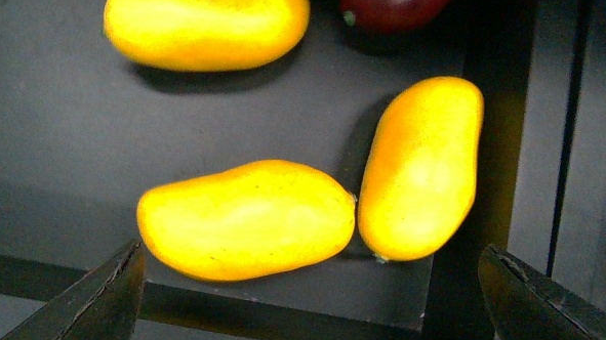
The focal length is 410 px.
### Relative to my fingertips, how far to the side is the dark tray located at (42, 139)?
15.0 cm to the left.

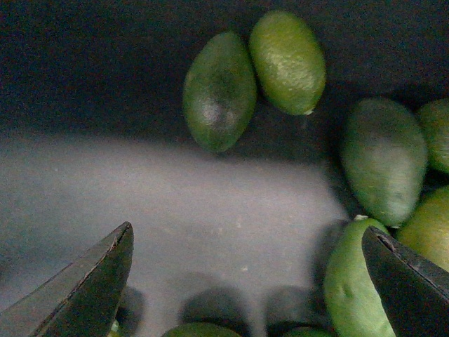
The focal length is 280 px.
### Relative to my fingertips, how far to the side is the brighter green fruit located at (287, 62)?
3.9 cm to the right.

